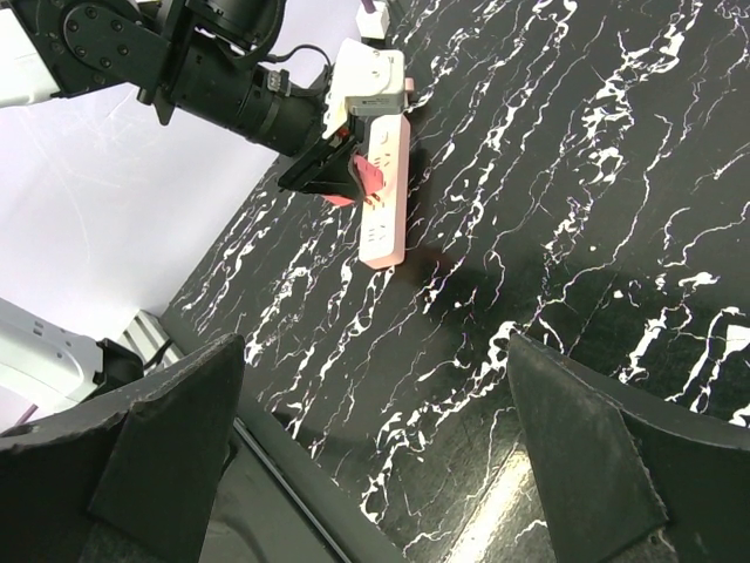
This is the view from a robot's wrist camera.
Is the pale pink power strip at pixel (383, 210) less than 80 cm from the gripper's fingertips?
yes

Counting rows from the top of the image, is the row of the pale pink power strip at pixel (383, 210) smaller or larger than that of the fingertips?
smaller

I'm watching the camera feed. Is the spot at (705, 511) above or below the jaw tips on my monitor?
below

